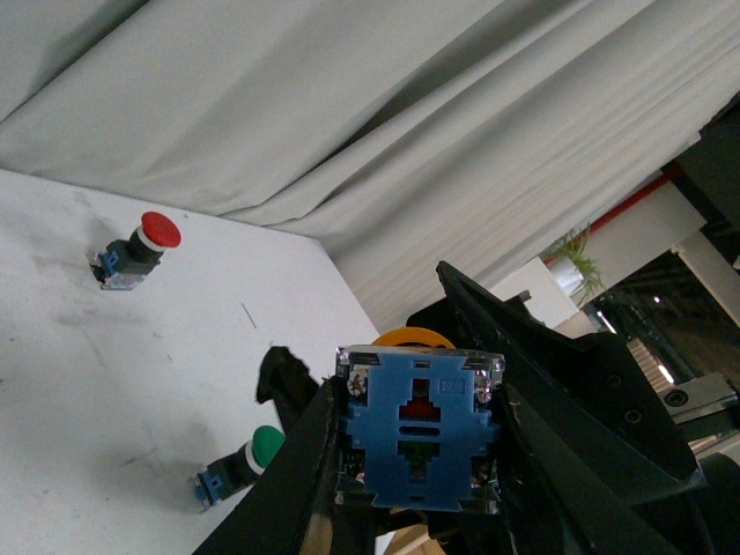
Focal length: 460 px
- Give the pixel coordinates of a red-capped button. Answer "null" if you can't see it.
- [146, 243]
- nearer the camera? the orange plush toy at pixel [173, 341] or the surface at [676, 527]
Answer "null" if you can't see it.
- null
